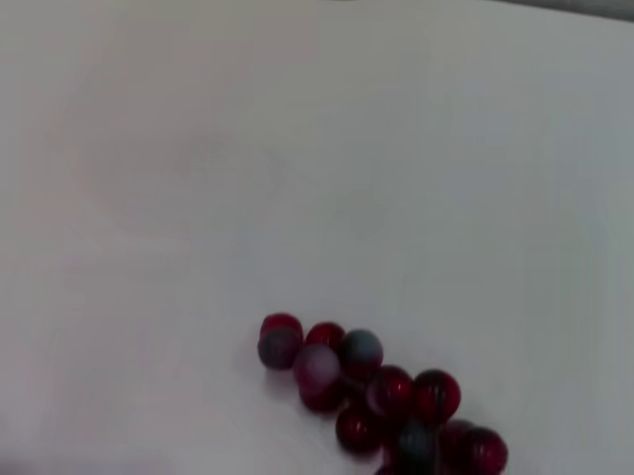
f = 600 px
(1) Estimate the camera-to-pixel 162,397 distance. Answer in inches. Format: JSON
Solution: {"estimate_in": 10.3}
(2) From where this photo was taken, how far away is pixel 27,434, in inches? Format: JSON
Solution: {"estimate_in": 9.9}
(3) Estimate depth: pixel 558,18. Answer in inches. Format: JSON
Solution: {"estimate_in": 16.0}
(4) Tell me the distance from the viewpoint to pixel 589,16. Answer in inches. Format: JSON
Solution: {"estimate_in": 16.1}
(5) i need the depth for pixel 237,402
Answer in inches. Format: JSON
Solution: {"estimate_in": 10.3}
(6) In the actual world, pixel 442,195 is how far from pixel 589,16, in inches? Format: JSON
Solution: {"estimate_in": 7.6}
